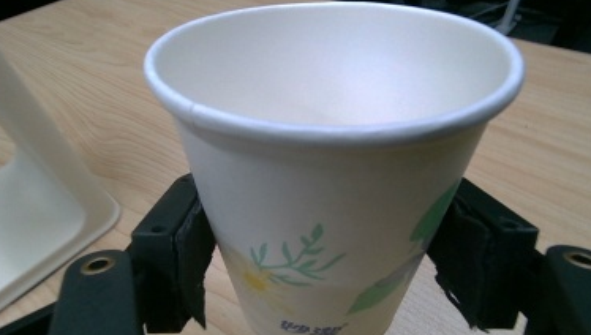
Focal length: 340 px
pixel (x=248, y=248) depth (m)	0.066
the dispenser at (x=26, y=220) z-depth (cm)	20.1
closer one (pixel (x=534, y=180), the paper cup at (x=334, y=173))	paper cup at (x=334, y=173)
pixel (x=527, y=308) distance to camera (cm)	6.9
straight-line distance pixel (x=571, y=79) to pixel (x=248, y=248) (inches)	13.0
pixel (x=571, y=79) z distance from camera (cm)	28.3
